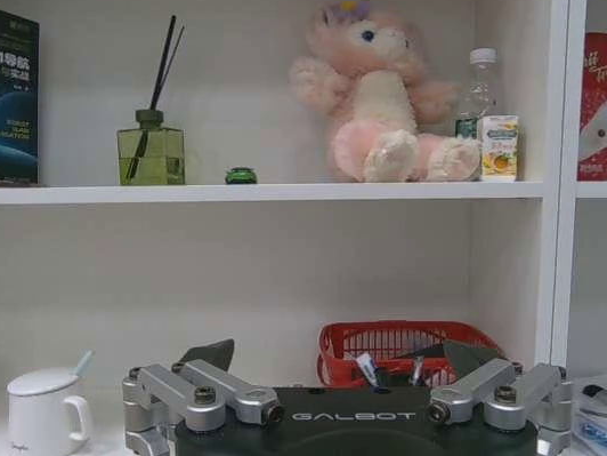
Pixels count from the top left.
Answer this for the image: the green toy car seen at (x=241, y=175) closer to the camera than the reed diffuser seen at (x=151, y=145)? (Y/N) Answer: Y
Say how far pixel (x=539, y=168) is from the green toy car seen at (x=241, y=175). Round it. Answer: 36 centimeters
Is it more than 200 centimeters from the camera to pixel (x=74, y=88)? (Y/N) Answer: N
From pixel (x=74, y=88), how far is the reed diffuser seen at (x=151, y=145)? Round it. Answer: 18 centimeters
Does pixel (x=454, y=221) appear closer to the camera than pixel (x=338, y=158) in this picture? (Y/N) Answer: N
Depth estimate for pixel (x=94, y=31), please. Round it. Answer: 74 centimeters
